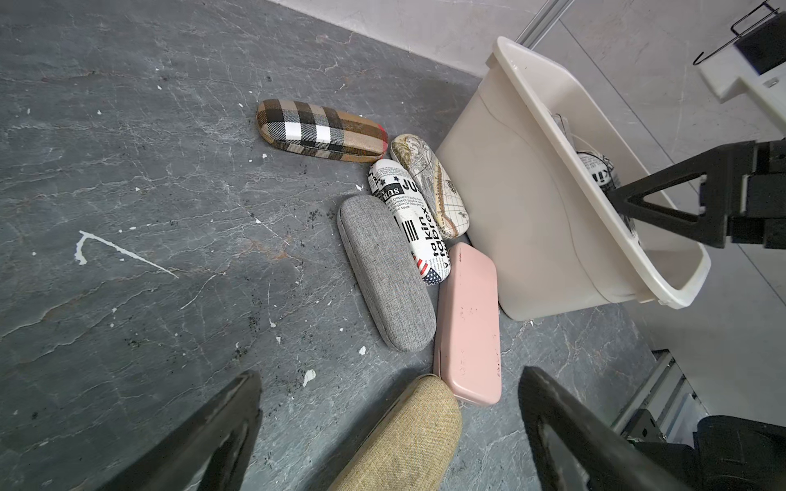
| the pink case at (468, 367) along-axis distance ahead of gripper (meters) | 0.125 |
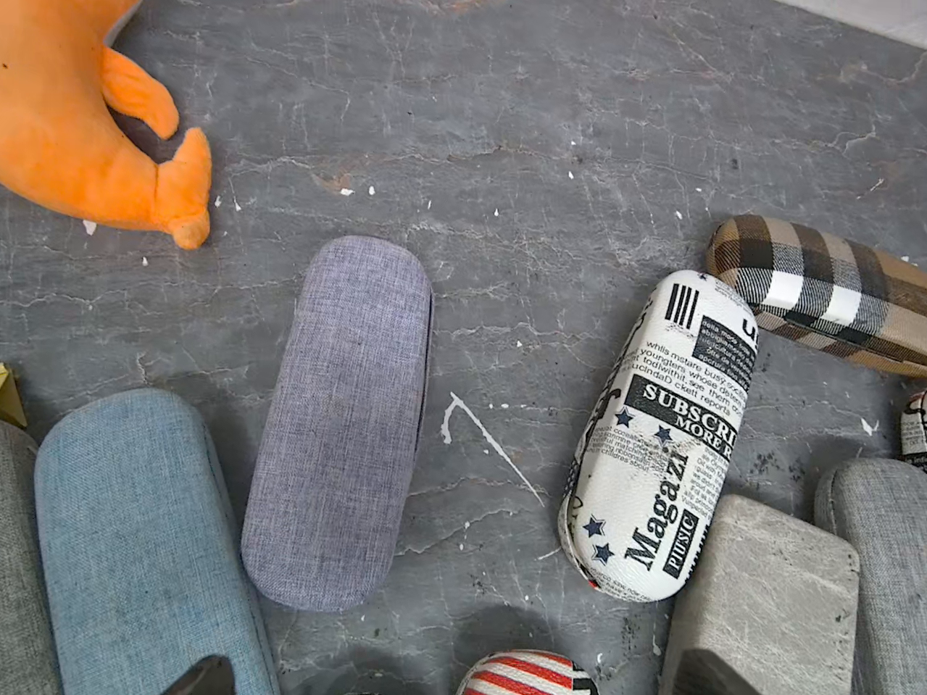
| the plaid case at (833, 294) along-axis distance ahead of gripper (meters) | 0.194 |
